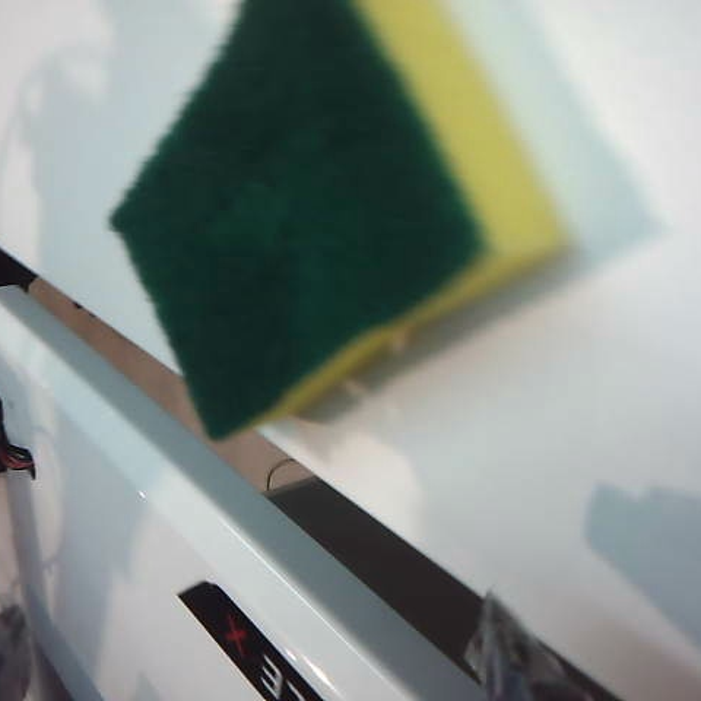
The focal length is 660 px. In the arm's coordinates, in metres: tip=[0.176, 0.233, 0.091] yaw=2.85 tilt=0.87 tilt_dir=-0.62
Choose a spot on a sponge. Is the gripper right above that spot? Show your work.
Sponge: at (338, 190)
Where the gripper would land: (519, 471)
Error right in the image ≈ -0.026 m
Error up in the image ≈ 0.056 m
Image right, in the arm's axes = (cos(yaw), sin(yaw)) = (cos(2.85), sin(2.85)) = (-0.958, 0.287)
Image up, in the arm's axes = (-sin(yaw), cos(yaw)) = (-0.287, -0.958)
Move = error right * image right + error up * image up = -0.026 * (-0.958, 0.287) + 0.056 * (-0.287, -0.958) = (0.009, -0.061) m
New position = tip + move = (0.176, 0.233) + (0.009, -0.061) = (0.185, 0.172) m
Length of the move = sqrt(0.009^2 + (-0.061)^2) = 0.062 m
Lined up (within 0.02 m)? 0.062 >= 0.02, so no
